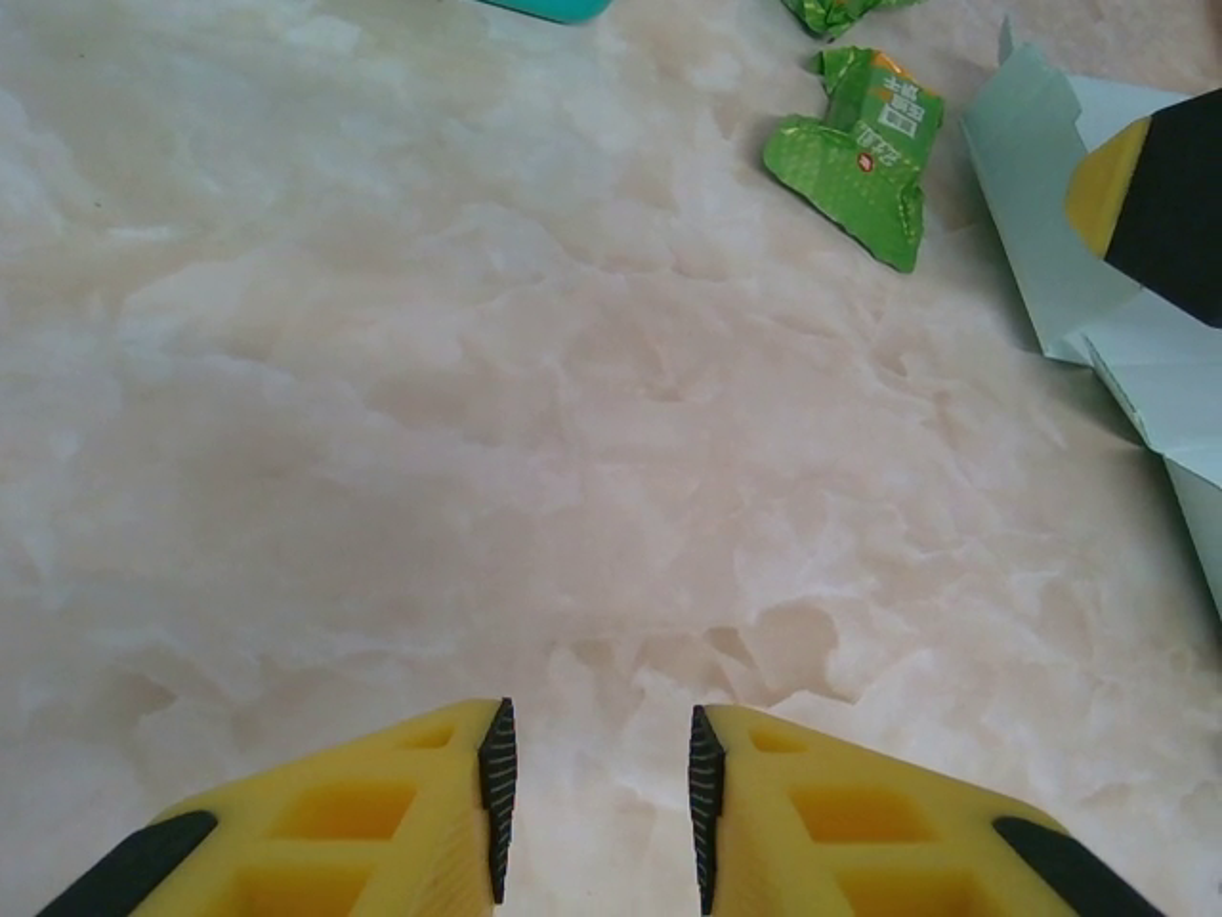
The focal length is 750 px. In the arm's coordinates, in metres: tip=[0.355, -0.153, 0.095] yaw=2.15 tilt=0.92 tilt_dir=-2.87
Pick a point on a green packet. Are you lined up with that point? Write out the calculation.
Green packet: pixel (854, 163)
Going straight down, the gripper lands at: (463, 756)
Offset right in the image ≈ 0.116 m
Offset up in the image ≈ 0.194 m
Image right, in the arm's axes = (cos(yaw), sin(yaw)) = (cos(2.15), sin(2.15)) = (-0.547, 0.837)
Image up, in the arm's axes = (-sin(yaw), cos(yaw)) = (-0.837, -0.547)
Move = offset right · image right + offset up · image up = 0.116 · (-0.547, 0.837) + 0.194 · (-0.837, -0.547) = (-0.226, -0.009) m
Goal = tip + move = (0.355, -0.153) + (-0.226, -0.009) = (0.129, -0.162) m
Length of the move = √((-0.226)² + (-0.009)²) = 0.226 m
Lined up (within 0.02 m)? 0.226 ≥ 0.02, so no
